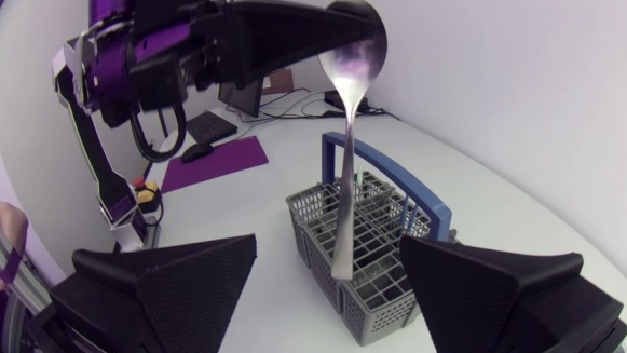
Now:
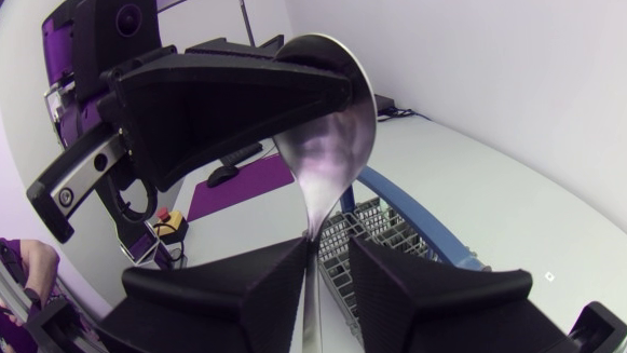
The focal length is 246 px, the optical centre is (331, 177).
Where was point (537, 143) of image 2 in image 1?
[500, 147]
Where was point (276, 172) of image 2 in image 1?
[251, 153]
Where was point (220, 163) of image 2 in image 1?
[194, 141]
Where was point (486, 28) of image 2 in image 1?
[464, 41]
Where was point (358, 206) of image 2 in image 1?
[338, 179]
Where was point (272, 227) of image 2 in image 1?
[248, 201]
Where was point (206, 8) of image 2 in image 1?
out of view
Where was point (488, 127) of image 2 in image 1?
[454, 130]
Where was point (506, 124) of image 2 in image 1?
[472, 129]
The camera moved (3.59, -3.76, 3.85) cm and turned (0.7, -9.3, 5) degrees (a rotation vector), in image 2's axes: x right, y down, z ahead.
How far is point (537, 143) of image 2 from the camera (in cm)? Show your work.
In image 1: (500, 147)
Lens distortion: too large to triangulate
Depth ~ 45.9 cm
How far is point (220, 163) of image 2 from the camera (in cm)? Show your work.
In image 1: (194, 141)
Lens distortion: too large to triangulate
Depth ~ 95.6 cm
